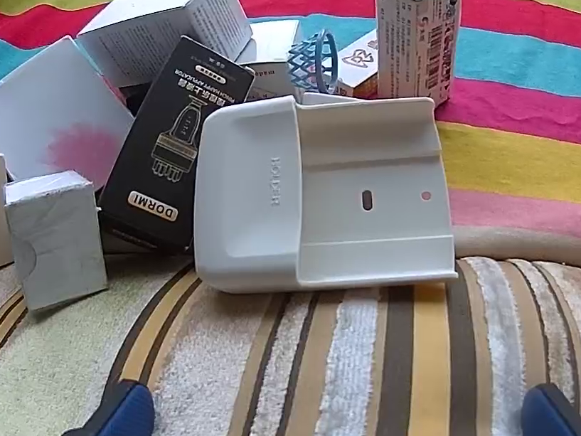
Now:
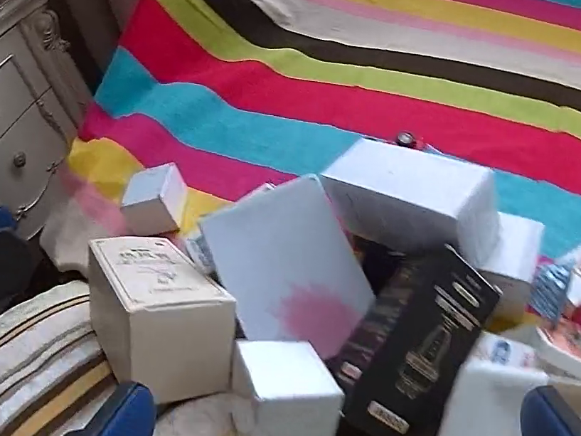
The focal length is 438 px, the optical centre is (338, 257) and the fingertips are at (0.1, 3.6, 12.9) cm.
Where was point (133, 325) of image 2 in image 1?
out of view
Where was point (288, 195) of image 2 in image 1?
[47, 58]
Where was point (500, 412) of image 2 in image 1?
[249, 143]
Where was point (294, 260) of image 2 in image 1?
[57, 109]
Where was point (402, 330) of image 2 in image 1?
[147, 116]
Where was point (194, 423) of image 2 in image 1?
out of view
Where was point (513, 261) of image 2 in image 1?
[270, 53]
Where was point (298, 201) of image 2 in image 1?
[57, 61]
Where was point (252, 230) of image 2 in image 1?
[16, 95]
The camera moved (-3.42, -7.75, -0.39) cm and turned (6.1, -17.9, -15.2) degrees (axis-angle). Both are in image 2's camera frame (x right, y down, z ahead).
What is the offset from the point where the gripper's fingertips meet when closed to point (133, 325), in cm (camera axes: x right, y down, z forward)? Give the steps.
Same point in image 1: out of view, so can't triangulate
Depth by eye ≈ 16.6 cm
Right of the camera ≈ -8.5 cm
Down from the camera ≈ 2.8 cm
Offset = (right, down, depth) - fingertips = (-8.5, 2.8, 16.6) - (0.1, 3.6, 12.9) = (-8.6, -0.8, 3.7) cm
Is that point where the fingertips would close? no
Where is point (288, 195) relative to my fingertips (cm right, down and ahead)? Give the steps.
Same point in image 1: (47, 58)
Lens distortion: too large to triangulate
Depth by eye ≈ 21.8 cm
Right of the camera = (x - centre x) * depth / focal length = (288 - 338) * 21.8 / 438 = -2.5 cm
Down from the camera = (y - centre y) * depth / focal length = (195 - 257) * 21.8 / 438 = -3.1 cm
Offset = (right, down, depth) - fingertips = (-2.5, -3.1, 21.8) - (0.1, 3.6, 12.9) = (-2.6, -6.7, 8.9) cm
Is that point where the fingertips would close? no
